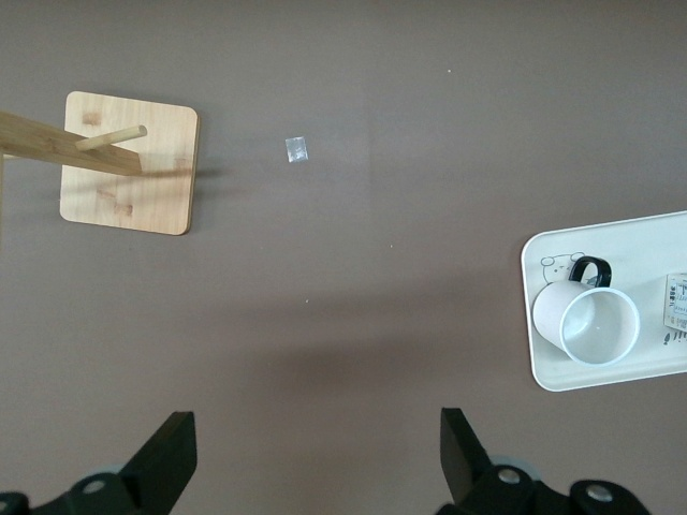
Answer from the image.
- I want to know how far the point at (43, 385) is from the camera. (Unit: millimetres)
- 553 mm
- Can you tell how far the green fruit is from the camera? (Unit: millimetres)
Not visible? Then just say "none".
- none
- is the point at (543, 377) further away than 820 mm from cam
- no
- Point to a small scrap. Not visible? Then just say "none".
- (295, 150)
